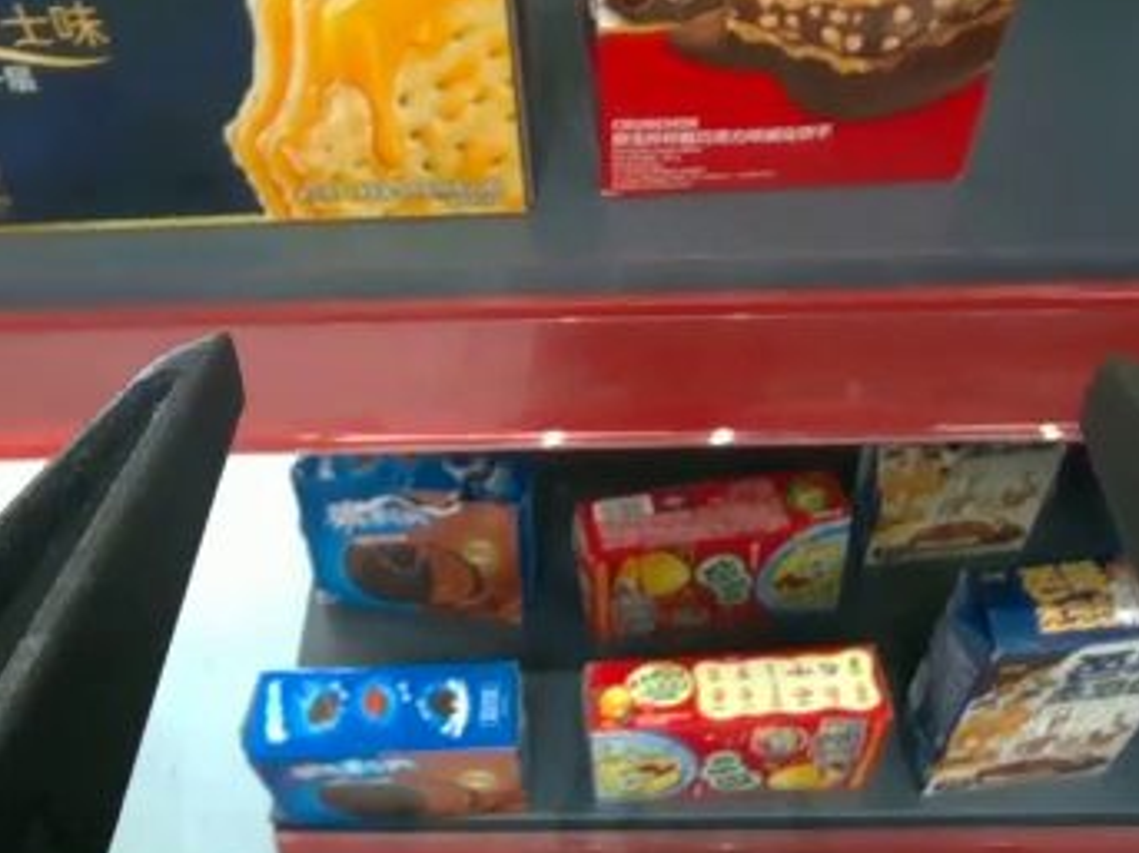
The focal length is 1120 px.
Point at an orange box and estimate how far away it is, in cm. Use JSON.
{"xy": [718, 725], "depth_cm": 53.1}
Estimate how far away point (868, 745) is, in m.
0.541
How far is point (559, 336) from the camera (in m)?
0.273
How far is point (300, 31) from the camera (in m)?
0.243
